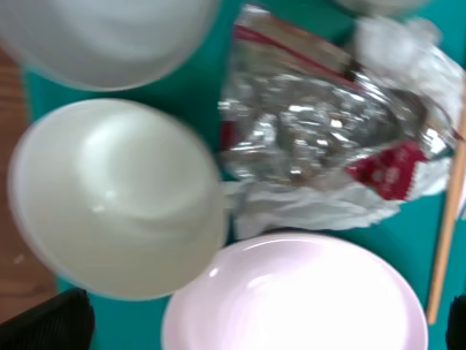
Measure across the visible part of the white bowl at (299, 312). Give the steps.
Actual span ≈ 17.2 cm
Opposite edges: (168, 307), (420, 307)
Span in the image = 420 - 168 = 252 px
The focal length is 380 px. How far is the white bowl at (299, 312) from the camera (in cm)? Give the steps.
Depth = focal length * actual span / span in the image = 380 * 17.2 / 252 = 25.9 cm
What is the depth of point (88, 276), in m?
0.224
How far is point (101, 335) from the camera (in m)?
0.294
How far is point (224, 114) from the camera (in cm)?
22.3
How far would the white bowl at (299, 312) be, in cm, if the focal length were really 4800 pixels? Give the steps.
Depth = focal length * actual span / span in the image = 4800 * 17.2 / 252 = 327.6 cm
